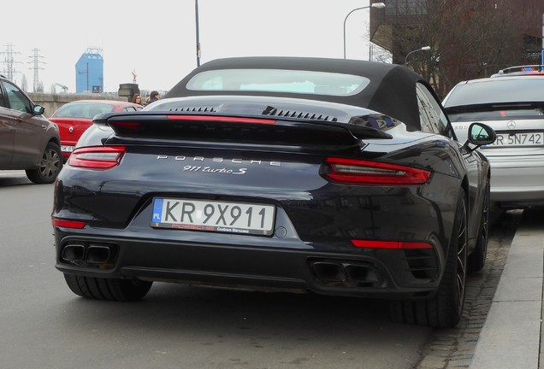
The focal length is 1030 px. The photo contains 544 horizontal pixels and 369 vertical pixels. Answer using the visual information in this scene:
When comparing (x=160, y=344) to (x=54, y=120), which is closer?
(x=160, y=344)

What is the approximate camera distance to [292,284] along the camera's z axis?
4.68 metres

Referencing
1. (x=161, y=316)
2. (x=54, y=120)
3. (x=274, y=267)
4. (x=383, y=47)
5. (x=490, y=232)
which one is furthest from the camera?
(x=383, y=47)

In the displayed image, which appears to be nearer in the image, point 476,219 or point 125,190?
point 125,190

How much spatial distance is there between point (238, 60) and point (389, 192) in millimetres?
1942

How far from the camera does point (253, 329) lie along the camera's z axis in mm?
5309

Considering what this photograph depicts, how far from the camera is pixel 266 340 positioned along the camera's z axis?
5.07m

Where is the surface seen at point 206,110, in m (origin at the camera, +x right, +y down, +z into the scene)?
(-0.31, -0.35, 4.93)

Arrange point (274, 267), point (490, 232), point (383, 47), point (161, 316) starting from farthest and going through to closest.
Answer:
point (383, 47)
point (490, 232)
point (161, 316)
point (274, 267)

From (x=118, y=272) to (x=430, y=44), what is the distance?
71243 mm

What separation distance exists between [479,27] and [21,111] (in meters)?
61.1

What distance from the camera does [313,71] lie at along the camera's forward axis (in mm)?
5797

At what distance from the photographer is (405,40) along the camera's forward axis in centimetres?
7488

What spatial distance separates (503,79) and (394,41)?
67.0 meters

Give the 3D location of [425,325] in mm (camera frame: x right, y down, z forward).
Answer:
(784, 719, 5281)

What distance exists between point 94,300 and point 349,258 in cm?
193

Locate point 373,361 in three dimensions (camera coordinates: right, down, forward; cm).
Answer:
(46, 81, 471)

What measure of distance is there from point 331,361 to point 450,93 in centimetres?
586

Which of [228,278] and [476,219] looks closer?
[228,278]

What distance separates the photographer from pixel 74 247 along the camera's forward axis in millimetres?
5000

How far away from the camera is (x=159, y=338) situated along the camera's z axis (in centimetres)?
504

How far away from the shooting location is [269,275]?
15.3 feet

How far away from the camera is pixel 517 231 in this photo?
9422mm
